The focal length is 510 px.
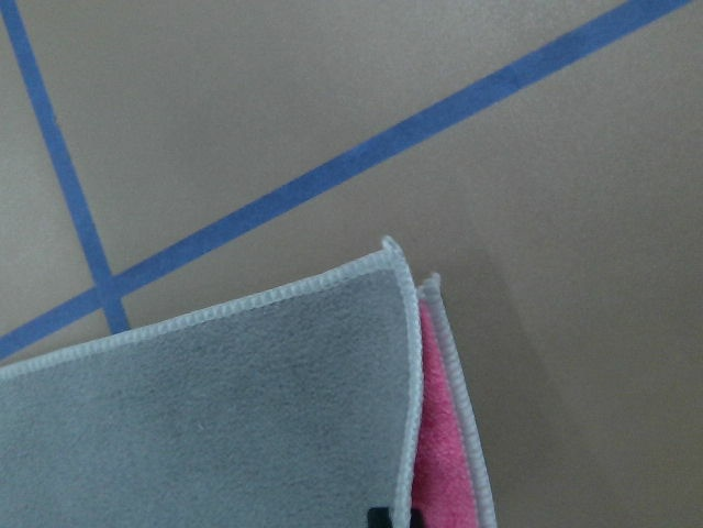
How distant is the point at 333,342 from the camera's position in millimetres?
185

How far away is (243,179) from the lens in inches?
8.04

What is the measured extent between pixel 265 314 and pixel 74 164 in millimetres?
118

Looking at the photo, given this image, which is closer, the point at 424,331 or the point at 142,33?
the point at 424,331

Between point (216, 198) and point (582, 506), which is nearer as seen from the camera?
point (582, 506)

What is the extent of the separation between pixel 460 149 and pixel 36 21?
0.698 feet

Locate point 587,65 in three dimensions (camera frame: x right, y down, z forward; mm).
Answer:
(78, -65, 168)

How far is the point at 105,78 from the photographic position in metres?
0.227

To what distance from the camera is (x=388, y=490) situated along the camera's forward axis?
171 millimetres

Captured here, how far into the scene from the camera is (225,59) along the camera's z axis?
209 millimetres

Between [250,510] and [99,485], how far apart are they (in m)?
0.072

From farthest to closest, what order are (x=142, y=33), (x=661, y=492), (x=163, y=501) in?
(x=142, y=33)
(x=163, y=501)
(x=661, y=492)

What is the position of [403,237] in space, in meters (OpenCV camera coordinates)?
(0.019, -0.009, 0.184)

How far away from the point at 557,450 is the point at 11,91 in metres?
0.284

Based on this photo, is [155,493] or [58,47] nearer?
[155,493]

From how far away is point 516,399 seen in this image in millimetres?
171

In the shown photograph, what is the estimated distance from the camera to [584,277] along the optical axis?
16.6cm

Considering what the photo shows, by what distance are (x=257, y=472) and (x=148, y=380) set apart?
0.197 ft

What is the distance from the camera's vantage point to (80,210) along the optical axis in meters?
0.228

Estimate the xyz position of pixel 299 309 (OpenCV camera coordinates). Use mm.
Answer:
(-20, 18, 191)

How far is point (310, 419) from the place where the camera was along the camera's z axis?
0.604ft

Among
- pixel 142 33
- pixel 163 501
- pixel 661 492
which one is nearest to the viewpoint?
pixel 661 492
